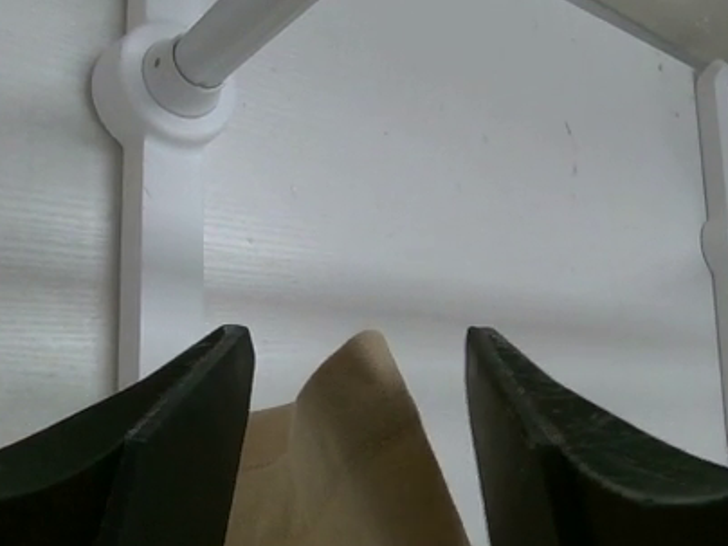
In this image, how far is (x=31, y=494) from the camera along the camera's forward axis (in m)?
0.062

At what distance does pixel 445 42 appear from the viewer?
1.522ft

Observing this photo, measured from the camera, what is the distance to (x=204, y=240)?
332mm

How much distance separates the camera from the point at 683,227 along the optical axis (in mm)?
603

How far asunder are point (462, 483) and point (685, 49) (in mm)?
532

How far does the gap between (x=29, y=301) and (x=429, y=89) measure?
27.1 cm

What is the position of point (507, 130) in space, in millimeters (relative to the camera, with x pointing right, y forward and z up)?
(99, 483, 98)

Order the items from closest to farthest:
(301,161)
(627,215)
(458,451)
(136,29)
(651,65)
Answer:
(136,29), (301,161), (458,451), (627,215), (651,65)

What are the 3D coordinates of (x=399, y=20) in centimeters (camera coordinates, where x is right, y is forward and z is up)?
(2.2, 44.1, 15.9)

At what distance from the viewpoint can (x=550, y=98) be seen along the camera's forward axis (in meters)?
0.523

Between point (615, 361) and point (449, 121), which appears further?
point (615, 361)

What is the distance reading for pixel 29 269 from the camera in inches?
11.16

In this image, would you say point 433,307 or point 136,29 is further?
point 433,307

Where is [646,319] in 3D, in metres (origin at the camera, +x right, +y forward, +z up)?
(0.219, 0.540, -0.036)

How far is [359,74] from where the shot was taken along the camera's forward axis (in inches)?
16.22

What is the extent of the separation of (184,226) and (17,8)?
11.7cm

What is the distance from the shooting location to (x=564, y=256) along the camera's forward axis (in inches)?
19.46

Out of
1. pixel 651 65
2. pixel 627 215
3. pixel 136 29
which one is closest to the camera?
pixel 136 29

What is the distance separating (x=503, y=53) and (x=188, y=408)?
454 mm

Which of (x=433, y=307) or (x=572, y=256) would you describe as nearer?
(x=433, y=307)

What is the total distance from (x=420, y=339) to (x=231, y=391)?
27.8 cm

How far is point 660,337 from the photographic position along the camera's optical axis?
547mm

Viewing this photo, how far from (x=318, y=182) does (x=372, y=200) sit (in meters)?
0.036
